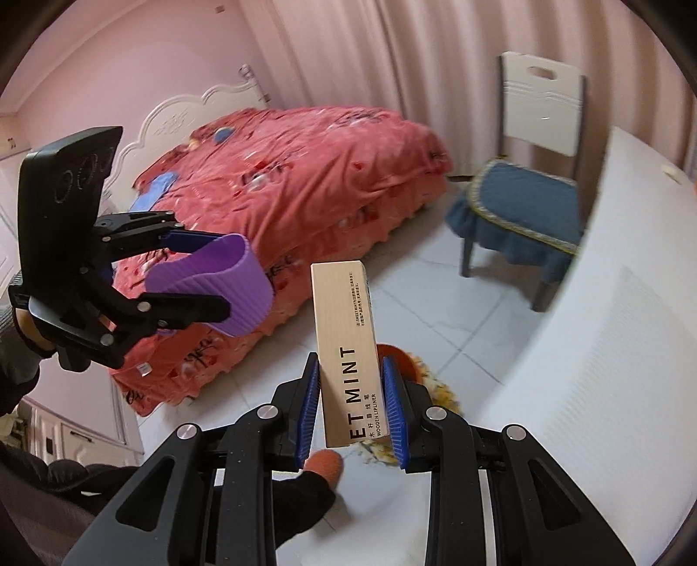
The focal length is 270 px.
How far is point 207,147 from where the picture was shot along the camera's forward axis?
1.785m

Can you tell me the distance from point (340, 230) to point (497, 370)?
80.0 centimetres

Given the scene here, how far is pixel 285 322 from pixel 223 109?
2.379 m

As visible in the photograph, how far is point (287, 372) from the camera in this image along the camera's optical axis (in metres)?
1.063

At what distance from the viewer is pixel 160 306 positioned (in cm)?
11.4

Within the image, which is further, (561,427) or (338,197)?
(338,197)

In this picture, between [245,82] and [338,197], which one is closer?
[338,197]

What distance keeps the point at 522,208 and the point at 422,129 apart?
614 millimetres

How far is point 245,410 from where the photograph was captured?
39.54 inches

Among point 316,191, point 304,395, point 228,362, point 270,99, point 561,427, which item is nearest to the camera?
point 304,395

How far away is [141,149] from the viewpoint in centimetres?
173.7

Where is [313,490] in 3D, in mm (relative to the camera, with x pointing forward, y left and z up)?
(623, 98, -565)

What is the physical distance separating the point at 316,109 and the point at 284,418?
1.905 metres

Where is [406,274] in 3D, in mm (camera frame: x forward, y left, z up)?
(1191, -262, 91)

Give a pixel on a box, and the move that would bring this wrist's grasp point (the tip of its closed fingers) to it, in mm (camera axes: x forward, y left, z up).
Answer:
[346, 348], offset (-11, 1, 12)

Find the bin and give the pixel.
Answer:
[403,362]

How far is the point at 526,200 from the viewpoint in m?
0.712

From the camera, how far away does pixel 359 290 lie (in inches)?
5.37

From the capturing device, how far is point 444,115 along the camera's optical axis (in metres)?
1.183
